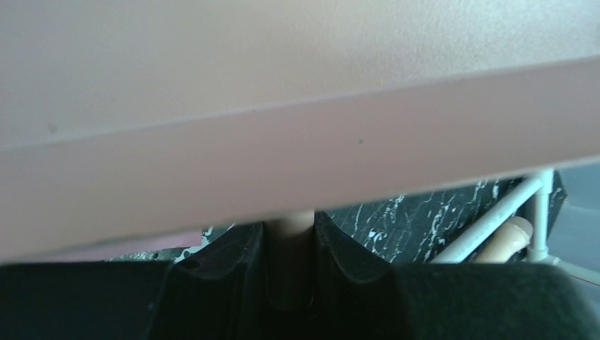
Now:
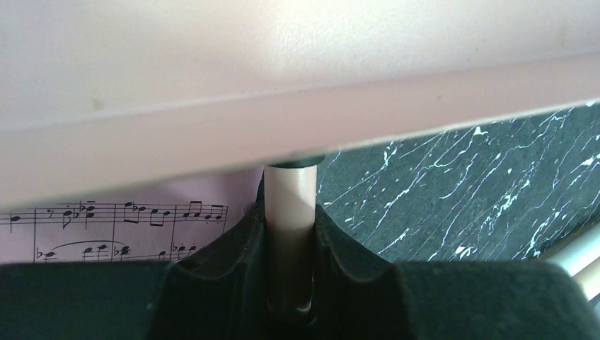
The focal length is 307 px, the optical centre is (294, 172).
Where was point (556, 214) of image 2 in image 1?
[446, 207]
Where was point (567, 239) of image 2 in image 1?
[464, 228]
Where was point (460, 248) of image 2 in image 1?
[372, 232]
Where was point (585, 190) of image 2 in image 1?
[463, 189]
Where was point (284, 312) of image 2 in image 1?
moved
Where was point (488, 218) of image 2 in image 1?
[388, 209]
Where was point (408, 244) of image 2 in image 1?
hidden
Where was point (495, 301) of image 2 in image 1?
on the gripper
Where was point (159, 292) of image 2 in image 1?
on the gripper
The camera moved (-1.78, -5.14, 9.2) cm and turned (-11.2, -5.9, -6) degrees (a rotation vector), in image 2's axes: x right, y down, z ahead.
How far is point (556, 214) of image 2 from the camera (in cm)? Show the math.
In image 1: (446, 207)
Lens distortion: small
With the camera's turn undone = (446, 207) rotated by (11.2, 5.9, 6) degrees = (484, 165)
Shift in x = 484 − 556 = -72 px
Pixels from centre = 484 − 294 = 190 px
Depth = (focal length × move right − pixels from centre × move ahead) ÷ shift = (307 × (-1.78) − 190 × 9.2) ÷ (-72) = (-546.46 − 1748) ÷ (-72) = -2294.46 ÷ (-72) = 31.9 cm
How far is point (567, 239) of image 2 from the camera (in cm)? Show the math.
In image 1: (464, 228)
Lens distortion: small
With the camera's turn undone = (464, 228) rotated by (11.2, 5.9, 6) degrees = (499, 189)
Shift in x = 499 − 567 = -68 px
Pixels from centre = 499 − 294 = 205 px
Depth = (focal length × move right − pixels from centre × move ahead) ÷ shift = (307 × (-1.78) − 205 × 9.2) ÷ (-68) = (-546.46 − 1886) ÷ (-68) = -2432.46 ÷ (-68) = 35.8 cm
